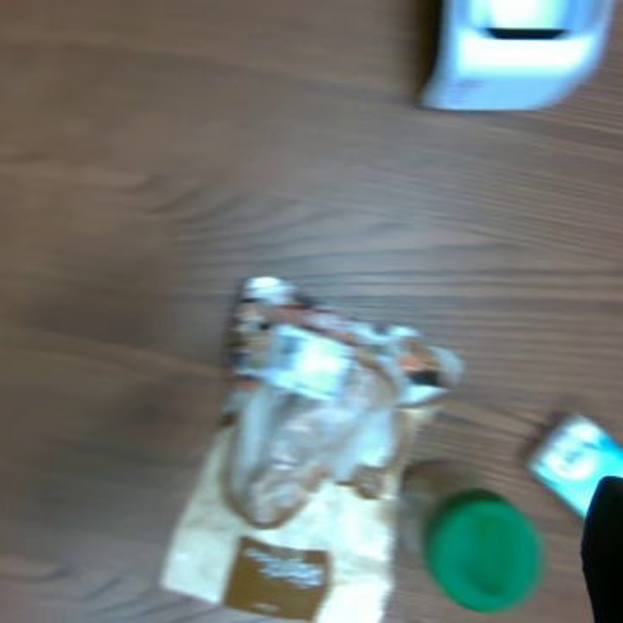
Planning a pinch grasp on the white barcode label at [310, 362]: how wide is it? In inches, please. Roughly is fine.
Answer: 2 inches
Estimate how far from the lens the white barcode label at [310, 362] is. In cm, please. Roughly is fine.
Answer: 37 centimetres
